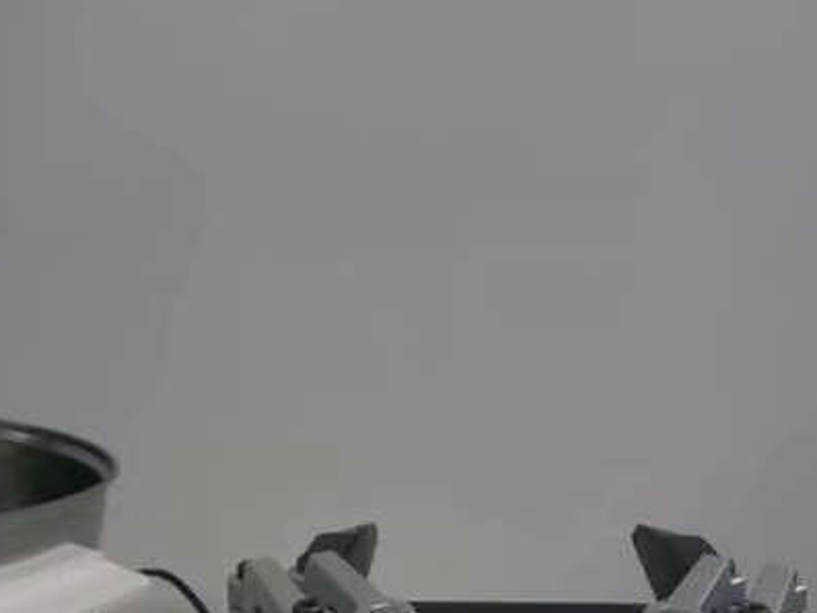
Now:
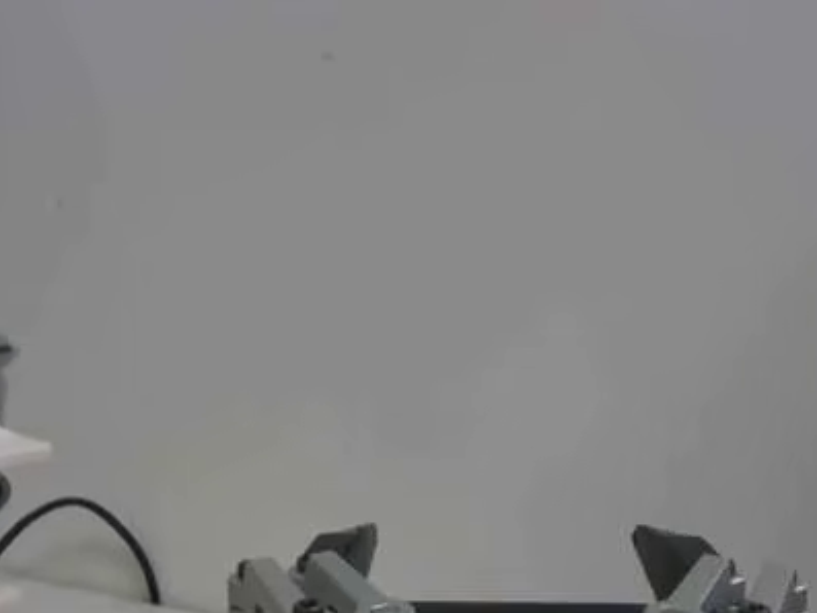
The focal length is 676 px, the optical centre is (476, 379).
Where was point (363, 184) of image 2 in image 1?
[429, 275]
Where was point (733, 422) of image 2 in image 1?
[794, 523]
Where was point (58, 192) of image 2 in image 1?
[146, 276]
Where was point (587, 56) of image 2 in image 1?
[650, 157]
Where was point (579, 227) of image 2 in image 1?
[639, 323]
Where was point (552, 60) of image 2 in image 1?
[615, 161]
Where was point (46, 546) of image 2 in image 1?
[123, 607]
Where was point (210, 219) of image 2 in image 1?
[285, 304]
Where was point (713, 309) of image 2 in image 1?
[774, 409]
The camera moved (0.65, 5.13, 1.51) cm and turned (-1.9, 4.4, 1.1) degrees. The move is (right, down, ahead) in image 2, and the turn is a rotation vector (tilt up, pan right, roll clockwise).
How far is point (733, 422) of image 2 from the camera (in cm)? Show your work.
In image 1: (794, 523)
Lens distortion: small
Corrected for the turn = (794, 523) rotated by (1.9, -4.4, -1.1) degrees = (733, 490)
Shift in y = 490 - 422 = 68 px
Pixels from centre = 490 - 379 = 111 px
Depth = (focal length · move down - pixels from centre · move ahead) / shift = (676 · 5.13 - 111 · 1.51) / 68 = (3467.88 - 167.61) / 68 = 3300.27 / 68 = 48.5 cm
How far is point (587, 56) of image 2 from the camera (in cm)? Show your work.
In image 1: (650, 157)
Lens distortion: small
Corrected for the turn = (650, 157) rotated by (1.9, -4.4, -1.1) degrees = (593, 133)
Shift in y = 133 - 56 = 77 px
Pixels from centre = 133 - 379 = -246 px
Depth = (focal length · move down - pixels from centre · move ahead) / shift = (676 · 5.13 - (-246) · 1.51) / 77 = (3467.88 - (-371.46)) / 77 = 3839.34 / 77 = 49.9 cm
